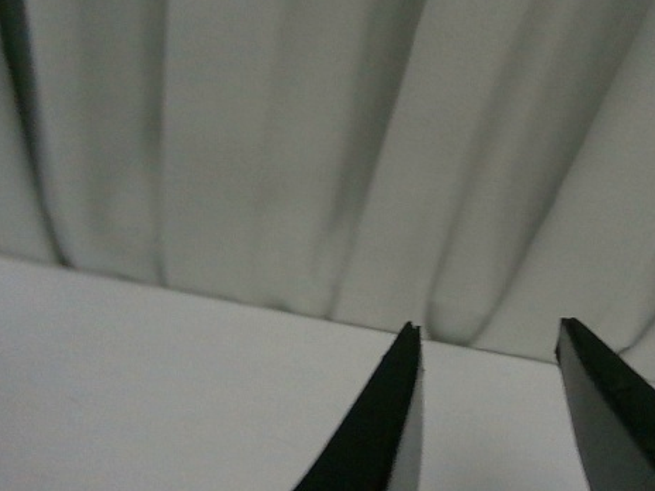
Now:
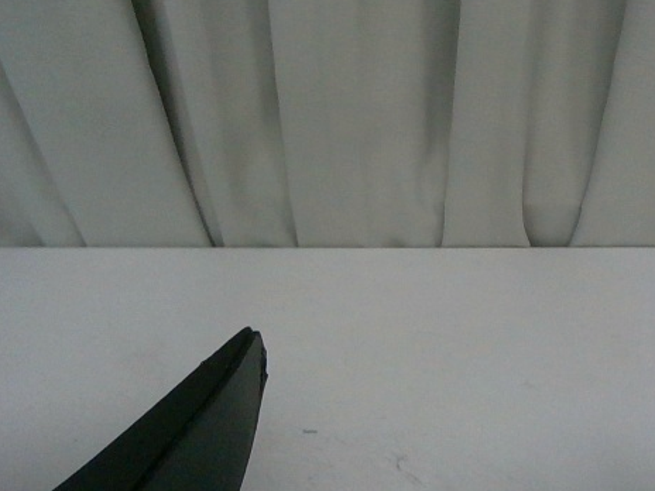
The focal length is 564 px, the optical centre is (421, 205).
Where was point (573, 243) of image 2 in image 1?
[474, 345]
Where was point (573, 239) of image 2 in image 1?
[475, 342]
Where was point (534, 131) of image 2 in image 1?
[456, 233]
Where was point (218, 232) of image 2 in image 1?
[69, 251]
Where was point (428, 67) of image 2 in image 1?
[350, 137]
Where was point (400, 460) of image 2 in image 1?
out of view
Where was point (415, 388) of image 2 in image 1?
out of view
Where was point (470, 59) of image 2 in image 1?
[399, 148]
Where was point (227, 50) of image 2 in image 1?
[106, 57]
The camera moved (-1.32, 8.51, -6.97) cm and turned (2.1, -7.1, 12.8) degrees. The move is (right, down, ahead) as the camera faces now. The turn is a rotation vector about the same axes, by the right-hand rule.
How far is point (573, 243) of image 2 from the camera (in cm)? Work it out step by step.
Same point in image 1: (474, 345)
Lens distortion: small
Corrected for the turn = (474, 345) rotated by (-2.1, 7.1, -12.8) degrees = (579, 347)
Parallax in y = 347 - 243 = 104 px
Pixels from centre = 347 - 205 = 142 px
Depth = (focal length * move down - pixels from centre * move ahead) / parallax = (564 * 8.51 - 142 * (-6.97)) / 104 = (4799.64 - (-989.74)) / 104 = 5789.38 / 104 = 55.7 cm
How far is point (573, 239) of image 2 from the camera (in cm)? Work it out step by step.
Same point in image 1: (475, 342)
Lens distortion: small
Corrected for the turn = (475, 342) rotated by (-2.1, 7.1, -12.8) degrees = (580, 344)
Parallax in y = 344 - 239 = 105 px
Pixels from centre = 344 - 205 = 139 px
Depth = (focal length * move down - pixels from centre * move ahead) / parallax = (564 * 8.51 - 139 * (-6.97)) / 105 = (4799.64 - (-968.83)) / 105 = 5768.47 / 105 = 54.9 cm
